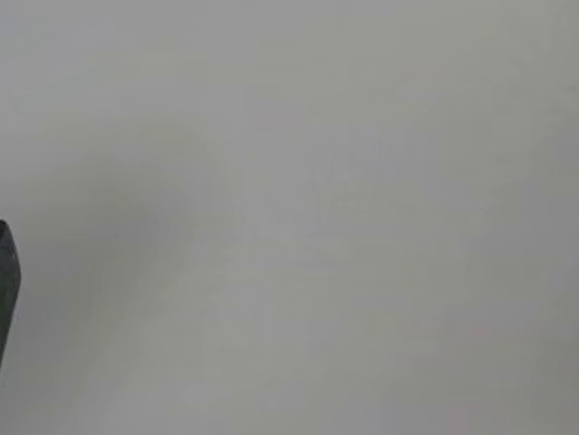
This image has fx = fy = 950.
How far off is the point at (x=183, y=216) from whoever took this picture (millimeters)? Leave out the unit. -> 262
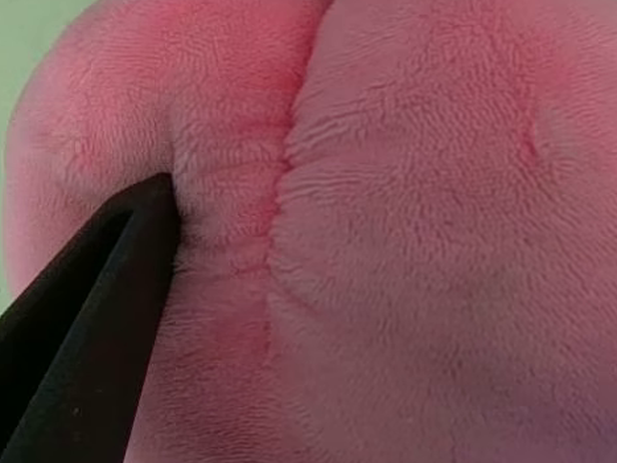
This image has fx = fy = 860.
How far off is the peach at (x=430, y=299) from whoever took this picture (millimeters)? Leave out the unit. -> 109
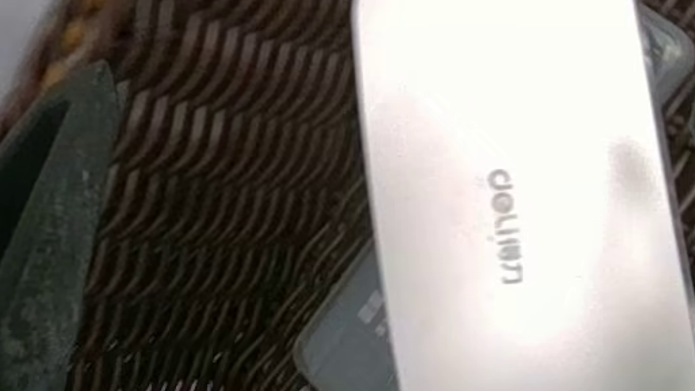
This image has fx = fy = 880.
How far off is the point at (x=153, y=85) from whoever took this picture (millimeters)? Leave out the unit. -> 192
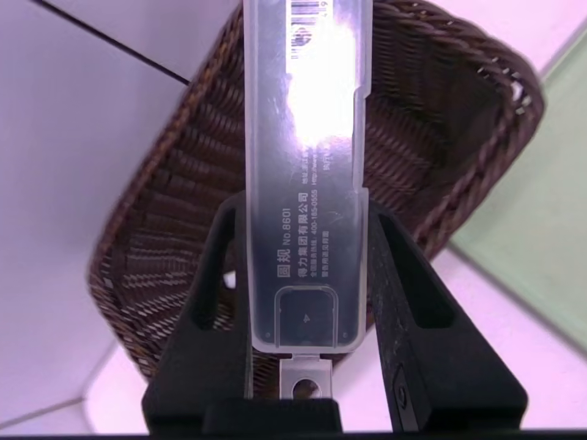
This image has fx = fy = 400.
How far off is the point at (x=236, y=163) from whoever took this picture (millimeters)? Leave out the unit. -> 342
